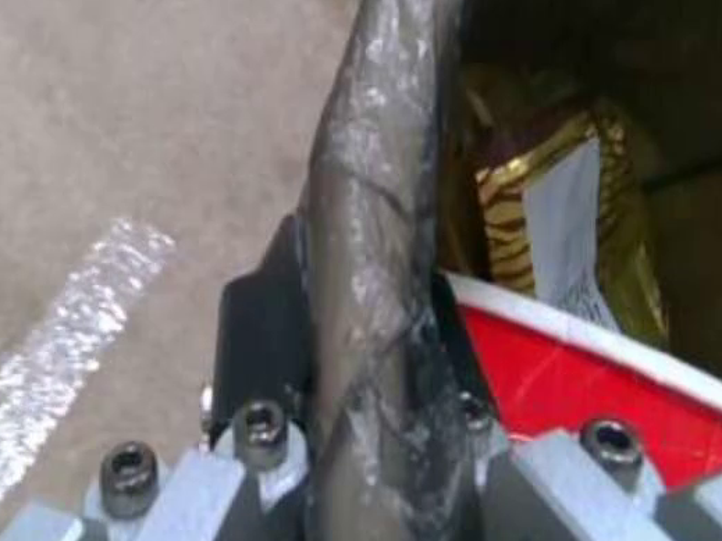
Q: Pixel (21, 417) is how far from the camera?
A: Close to 15.5 inches.
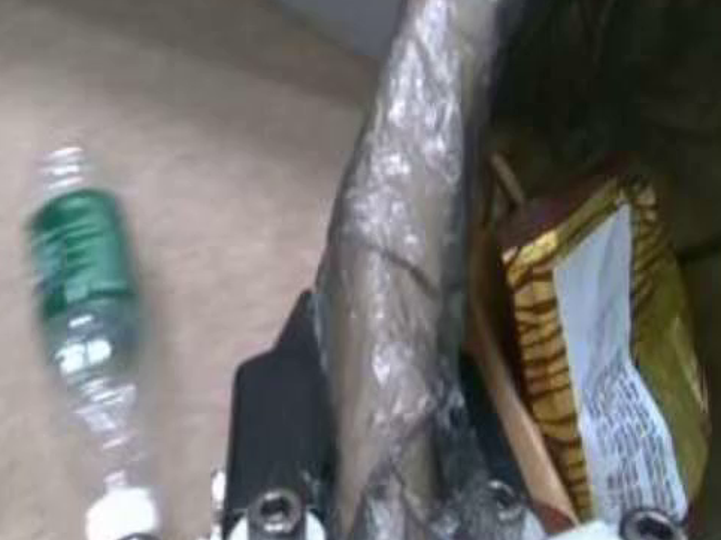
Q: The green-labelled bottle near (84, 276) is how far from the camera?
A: Close to 15.9 inches.
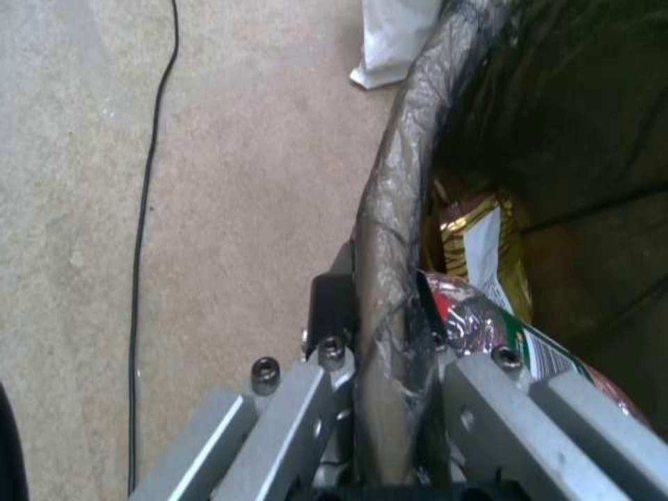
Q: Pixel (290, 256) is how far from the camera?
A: Close to 17.5 inches.
